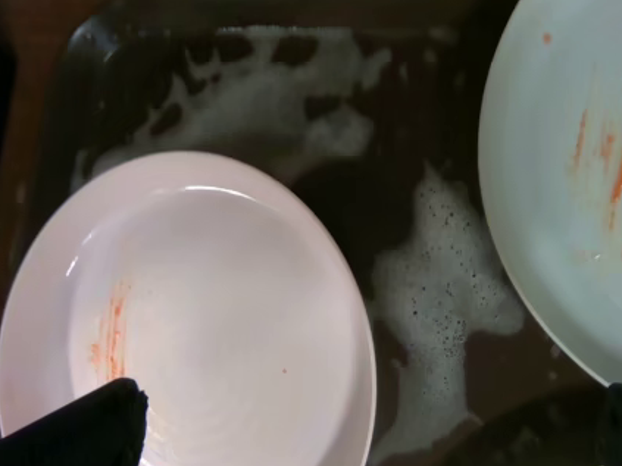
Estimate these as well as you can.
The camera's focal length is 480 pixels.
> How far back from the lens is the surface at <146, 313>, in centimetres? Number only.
23.8
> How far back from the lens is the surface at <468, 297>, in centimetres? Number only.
18.0
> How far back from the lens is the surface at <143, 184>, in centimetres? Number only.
23.1
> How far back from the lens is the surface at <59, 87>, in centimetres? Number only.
26.1
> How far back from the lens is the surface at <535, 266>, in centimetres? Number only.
15.6
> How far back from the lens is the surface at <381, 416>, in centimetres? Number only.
18.9
